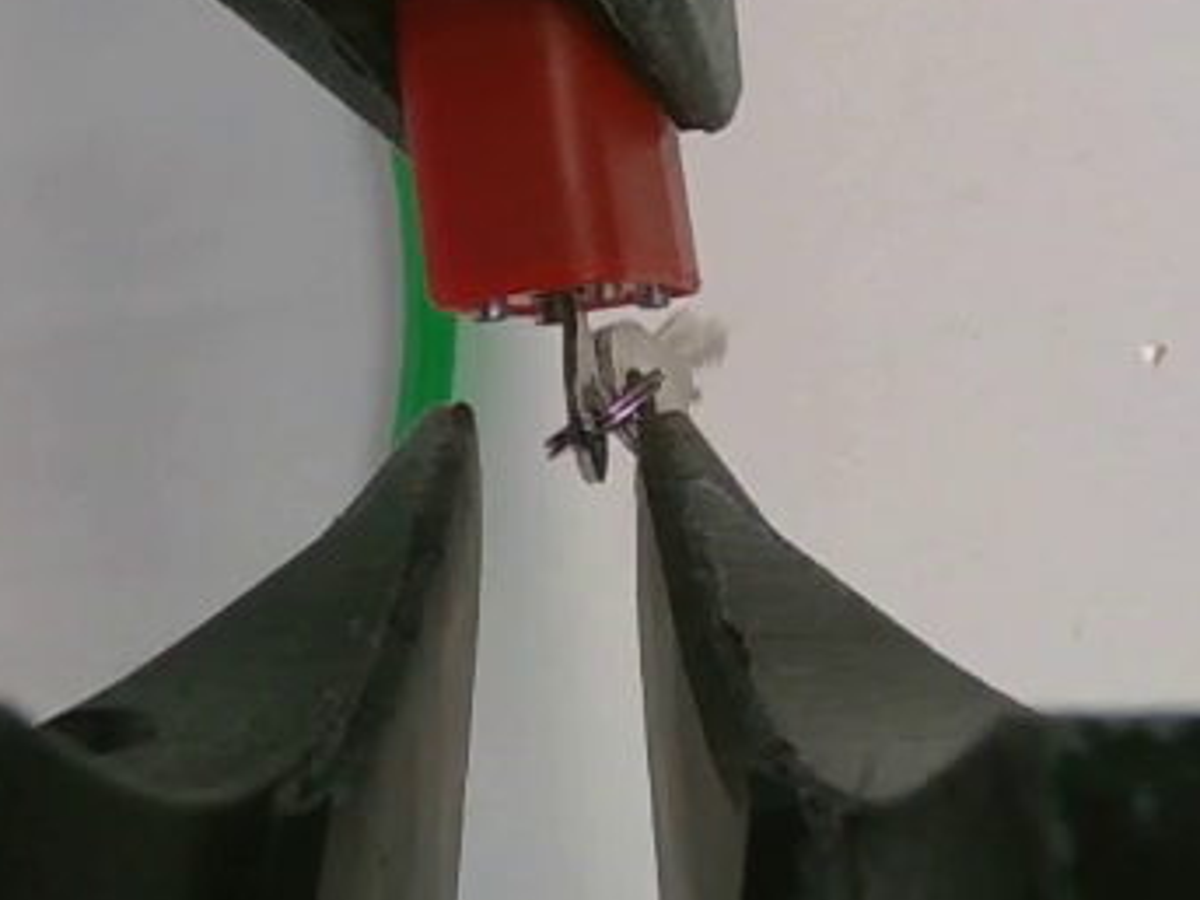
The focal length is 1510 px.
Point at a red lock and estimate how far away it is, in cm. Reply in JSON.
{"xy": [547, 166], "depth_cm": 12.1}
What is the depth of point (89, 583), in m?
0.38
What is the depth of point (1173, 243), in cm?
28.4
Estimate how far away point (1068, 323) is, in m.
0.29
